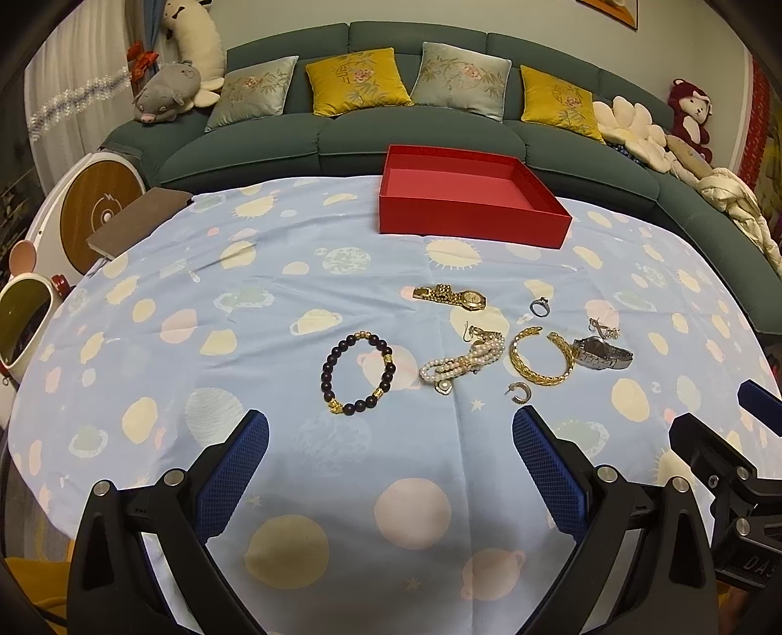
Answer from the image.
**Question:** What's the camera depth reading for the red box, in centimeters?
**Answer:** 43.8

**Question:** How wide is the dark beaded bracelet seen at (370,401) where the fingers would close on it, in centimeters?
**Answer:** 5.6

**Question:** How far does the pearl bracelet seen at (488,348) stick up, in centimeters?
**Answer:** 1.6

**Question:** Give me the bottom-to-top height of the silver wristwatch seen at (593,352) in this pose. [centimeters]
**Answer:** 1.5

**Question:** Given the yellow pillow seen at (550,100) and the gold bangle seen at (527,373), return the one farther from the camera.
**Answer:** yellow pillow

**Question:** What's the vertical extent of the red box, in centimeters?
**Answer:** 4.8

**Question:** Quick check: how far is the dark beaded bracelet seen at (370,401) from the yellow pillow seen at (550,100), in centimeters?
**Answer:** 149.6

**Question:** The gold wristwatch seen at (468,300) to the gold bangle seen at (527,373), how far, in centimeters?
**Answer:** 8.9

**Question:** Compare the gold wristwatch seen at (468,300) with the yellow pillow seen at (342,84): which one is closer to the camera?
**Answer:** gold wristwatch

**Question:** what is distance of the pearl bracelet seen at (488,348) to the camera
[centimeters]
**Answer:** 22.1

